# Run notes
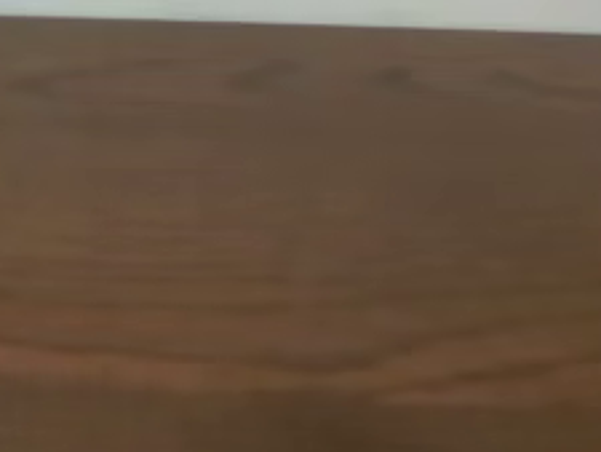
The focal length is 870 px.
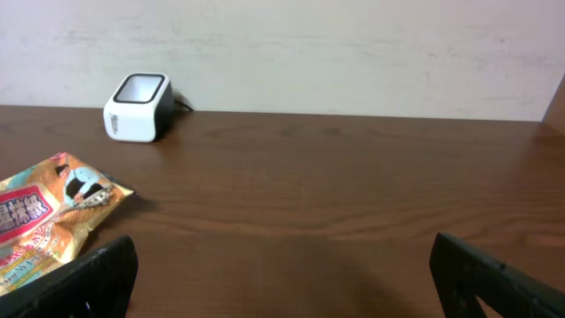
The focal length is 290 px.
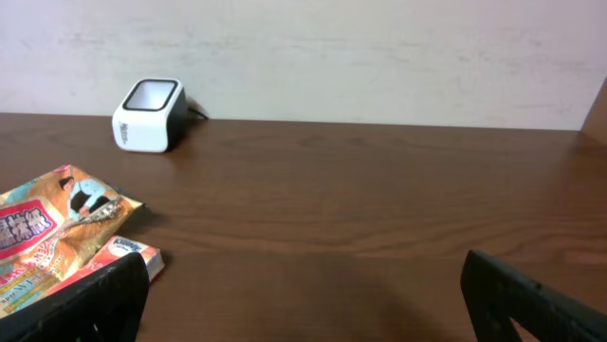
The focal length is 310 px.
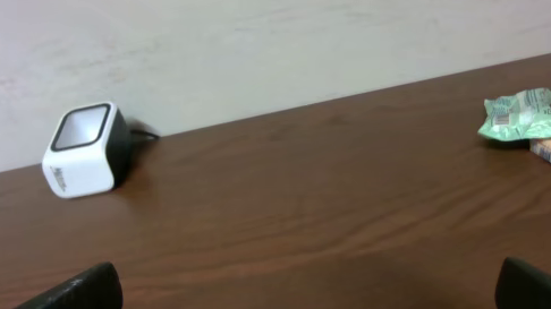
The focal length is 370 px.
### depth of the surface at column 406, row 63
0.593 m

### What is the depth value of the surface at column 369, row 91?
0.609 m

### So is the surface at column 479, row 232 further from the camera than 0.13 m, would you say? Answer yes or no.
Yes

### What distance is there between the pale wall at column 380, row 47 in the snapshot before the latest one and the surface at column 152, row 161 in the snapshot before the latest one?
0.415 m

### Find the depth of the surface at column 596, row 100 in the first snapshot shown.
0.527 m

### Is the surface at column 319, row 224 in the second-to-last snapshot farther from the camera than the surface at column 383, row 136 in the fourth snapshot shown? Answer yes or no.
No

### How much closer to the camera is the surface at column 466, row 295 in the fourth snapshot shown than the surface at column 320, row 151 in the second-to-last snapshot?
0.240 m

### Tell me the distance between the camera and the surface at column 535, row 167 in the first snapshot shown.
0.460 m

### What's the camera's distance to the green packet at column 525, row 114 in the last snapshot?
0.384 m

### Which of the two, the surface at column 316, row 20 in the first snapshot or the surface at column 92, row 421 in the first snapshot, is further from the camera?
The surface at column 316, row 20 in the first snapshot

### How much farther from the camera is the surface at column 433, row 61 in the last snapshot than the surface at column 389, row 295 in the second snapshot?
0.340 m

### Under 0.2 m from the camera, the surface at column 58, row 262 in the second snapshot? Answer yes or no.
No

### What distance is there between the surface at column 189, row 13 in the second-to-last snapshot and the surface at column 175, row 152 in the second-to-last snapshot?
0.231 m

